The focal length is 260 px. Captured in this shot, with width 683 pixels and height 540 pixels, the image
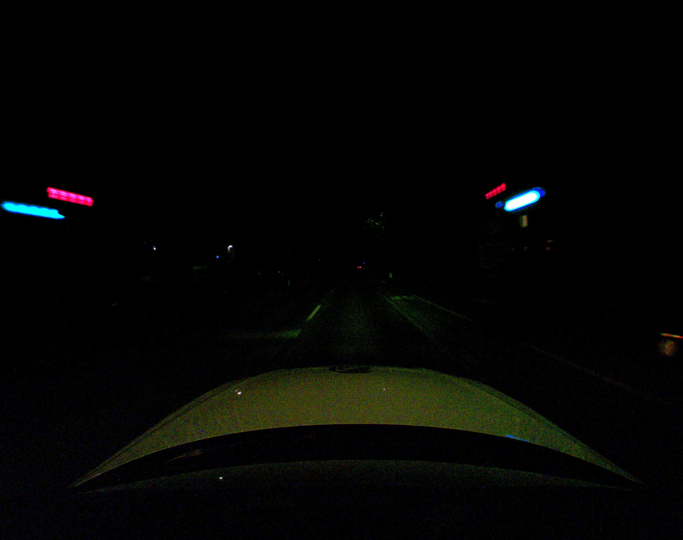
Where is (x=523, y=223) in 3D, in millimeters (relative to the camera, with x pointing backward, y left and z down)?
(-27153, -18865, -4733)

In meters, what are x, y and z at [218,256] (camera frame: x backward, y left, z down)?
(-48.63, 24.26, -2.29)

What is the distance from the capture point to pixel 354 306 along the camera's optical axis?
10159 millimetres

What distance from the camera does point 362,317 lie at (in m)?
7.85

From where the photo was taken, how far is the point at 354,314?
8.27 m

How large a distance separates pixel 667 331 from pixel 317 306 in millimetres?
8769

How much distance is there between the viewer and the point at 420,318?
6.86 metres

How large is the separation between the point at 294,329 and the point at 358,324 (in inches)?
67.8

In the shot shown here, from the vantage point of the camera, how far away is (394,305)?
31.1 ft

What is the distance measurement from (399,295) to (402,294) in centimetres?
32

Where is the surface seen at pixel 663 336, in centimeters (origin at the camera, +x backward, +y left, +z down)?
(-397, -493, 104)

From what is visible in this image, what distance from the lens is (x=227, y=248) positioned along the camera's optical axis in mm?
52802

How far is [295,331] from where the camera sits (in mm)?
6170

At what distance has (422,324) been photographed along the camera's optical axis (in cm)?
627

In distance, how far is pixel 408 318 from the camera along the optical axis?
719 centimetres
